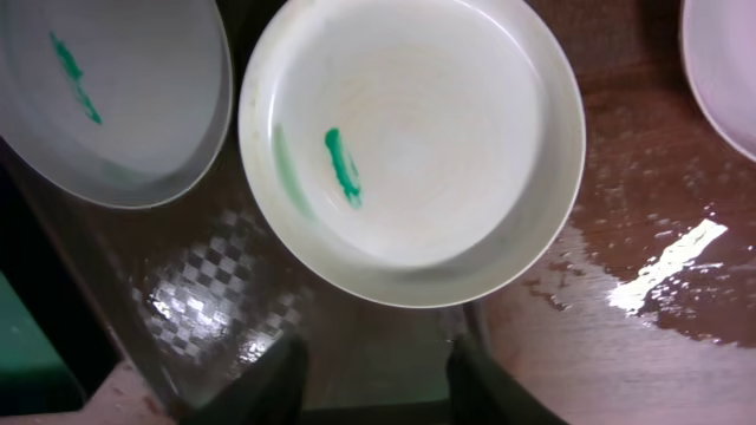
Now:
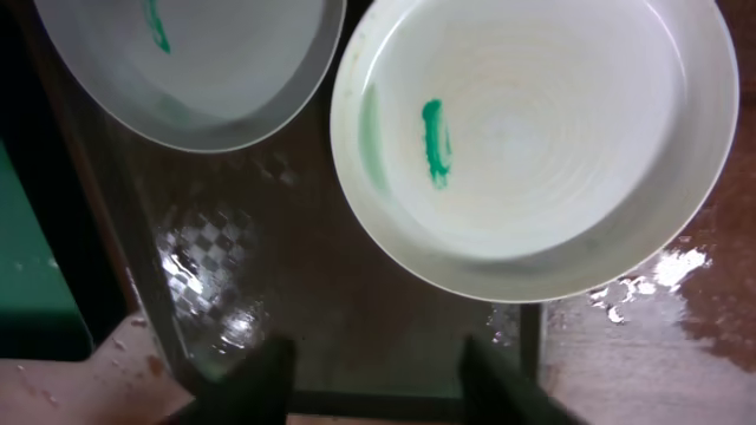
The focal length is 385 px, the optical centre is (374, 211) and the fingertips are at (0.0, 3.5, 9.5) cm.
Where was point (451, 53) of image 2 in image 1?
[336, 85]
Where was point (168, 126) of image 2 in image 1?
[115, 189]
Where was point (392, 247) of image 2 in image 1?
[325, 269]
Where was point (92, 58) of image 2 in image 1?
[38, 139]
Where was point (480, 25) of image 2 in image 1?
[354, 56]
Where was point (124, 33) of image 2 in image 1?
[61, 113]
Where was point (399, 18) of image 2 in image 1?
[284, 62]
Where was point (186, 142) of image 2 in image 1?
[133, 200]
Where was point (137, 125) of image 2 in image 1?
[88, 194]
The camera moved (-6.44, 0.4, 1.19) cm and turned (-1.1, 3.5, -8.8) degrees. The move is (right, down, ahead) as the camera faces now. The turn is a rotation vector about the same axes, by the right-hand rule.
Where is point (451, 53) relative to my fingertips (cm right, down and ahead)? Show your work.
Match in image 1: (336, 85)
Lens distortion: small
Corrected for the turn = (336, 85) rotated by (1.1, -3.5, 8.8) degrees = (332, 70)
Parallax in x = 332 - 451 = -119 px
Pixels from centre = 332 - 374 = -42 px
Depth = (focal length · move right - pixels from centre · move ahead) / parallax = (385 · (-6.44) - (-42) · 1.19) / (-119) = (-2479.4 - (-49.98)) / (-119) = -2429.42 / (-119) = 20.4 cm
Right of the camera = (x - centre x) · depth / focal length = (451 - 374) · 20.4 / 385 = 4.1 cm
Down from the camera = (y - centre y) · depth / focal length = (53 - 211) · 20.4 / 385 = -8.4 cm
From the fingertips = (right, down, depth) - fingertips = (4.1, -8.4, 20.4) - (0.0, 3.5, 9.5) = (4.1, -11.9, 10.9) cm
If I closed now, would that point be between the fingertips? no
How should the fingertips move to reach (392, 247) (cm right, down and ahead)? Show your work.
Match in image 1: (325, 269)
Lens distortion: small
Corrected for the turn = (325, 269) rotated by (1.1, -3.5, 8.8) degrees = (293, 252)
Parallax in x = 293 - 392 = -99 px
Pixels from centre = 293 - 374 = -81 px
Depth = (focal length · move right - pixels from centre · move ahead) / parallax = (385 · (-6.44) - (-81) · 1.19) / (-99) = (-2479.4 - (-96.39)) / (-99) = -2383.01 / (-99) = 24.1 cm
Right of the camera = (x - centre x) · depth / focal length = (392 - 374) · 24.1 / 385 = 1.1 cm
Down from the camera = (y - centre y) · depth / focal length = (247 - 211) · 24.1 / 385 = 2.3 cm
From the fingertips = (right, down, depth) - fingertips = (1.1, 2.3, 24.1) - (0.0, 3.5, 9.5) = (1.1, -1.2, 14.6) cm
If I closed now, would that point be between the fingertips? no
